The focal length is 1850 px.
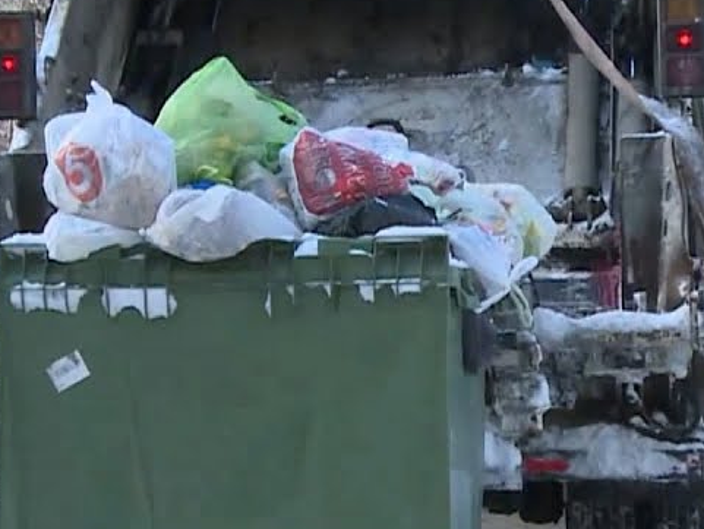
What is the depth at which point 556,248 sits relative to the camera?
589 cm

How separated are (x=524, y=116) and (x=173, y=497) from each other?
2.86 m

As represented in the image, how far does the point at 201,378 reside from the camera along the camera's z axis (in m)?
4.15

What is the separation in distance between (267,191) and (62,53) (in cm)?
188

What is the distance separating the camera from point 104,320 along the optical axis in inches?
165

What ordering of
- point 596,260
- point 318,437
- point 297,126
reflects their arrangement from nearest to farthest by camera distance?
point 318,437 < point 297,126 < point 596,260

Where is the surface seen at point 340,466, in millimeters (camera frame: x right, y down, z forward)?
(-26, 446, 4090)

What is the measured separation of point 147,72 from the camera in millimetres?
6837

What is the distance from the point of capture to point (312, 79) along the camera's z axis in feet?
22.7

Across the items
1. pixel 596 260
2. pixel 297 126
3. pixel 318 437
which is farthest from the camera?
pixel 596 260

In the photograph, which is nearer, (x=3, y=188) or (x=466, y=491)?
(x=466, y=491)

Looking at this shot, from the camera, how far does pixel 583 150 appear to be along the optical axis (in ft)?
21.1

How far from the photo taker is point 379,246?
4.12 metres

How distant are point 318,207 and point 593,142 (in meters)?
2.25

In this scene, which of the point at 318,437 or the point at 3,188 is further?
the point at 3,188

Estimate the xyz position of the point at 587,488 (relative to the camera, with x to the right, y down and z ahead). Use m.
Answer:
(0.76, 0.72, 5.98)

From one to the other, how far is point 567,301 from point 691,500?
871mm

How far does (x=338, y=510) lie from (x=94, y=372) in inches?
25.1

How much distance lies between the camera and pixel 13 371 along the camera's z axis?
4.22 m

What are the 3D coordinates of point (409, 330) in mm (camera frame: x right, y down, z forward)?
(126, 146, 4096)

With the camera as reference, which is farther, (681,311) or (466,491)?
(681,311)

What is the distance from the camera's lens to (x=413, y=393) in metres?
4.07

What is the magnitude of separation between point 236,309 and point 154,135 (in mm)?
444
